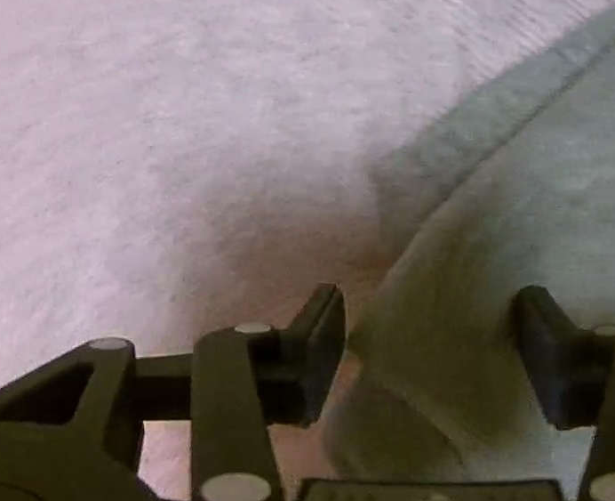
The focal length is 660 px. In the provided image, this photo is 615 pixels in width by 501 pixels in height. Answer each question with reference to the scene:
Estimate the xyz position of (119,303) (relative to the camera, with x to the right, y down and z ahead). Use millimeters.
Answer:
(-60, 18, 206)

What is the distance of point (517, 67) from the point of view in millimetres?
200

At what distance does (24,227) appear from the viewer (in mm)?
209

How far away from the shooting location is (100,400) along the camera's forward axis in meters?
0.09

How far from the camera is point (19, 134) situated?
0.21 m

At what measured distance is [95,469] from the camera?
2.81 inches

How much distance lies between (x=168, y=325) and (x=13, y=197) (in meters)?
0.07

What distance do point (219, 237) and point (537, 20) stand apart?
0.414 feet

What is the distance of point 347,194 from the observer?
20.2 cm

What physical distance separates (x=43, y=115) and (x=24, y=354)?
0.08 m

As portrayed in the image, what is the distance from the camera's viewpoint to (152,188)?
0.21m

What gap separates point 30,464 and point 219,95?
155mm

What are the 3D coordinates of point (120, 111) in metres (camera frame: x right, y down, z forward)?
(-0.063, -0.043, 0.210)

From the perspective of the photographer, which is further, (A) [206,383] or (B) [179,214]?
(B) [179,214]

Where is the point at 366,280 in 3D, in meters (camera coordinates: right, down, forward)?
(0.018, 0.009, 0.199)

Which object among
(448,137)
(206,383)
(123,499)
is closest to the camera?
(123,499)

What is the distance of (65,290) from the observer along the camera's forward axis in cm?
20.7

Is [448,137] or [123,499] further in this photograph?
[448,137]

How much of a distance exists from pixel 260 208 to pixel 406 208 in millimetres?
45

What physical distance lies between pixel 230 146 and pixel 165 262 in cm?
4.2

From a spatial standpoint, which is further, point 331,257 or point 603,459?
point 331,257

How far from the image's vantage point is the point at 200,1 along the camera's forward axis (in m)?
0.21

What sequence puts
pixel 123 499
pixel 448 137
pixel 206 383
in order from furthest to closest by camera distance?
pixel 448 137, pixel 206 383, pixel 123 499
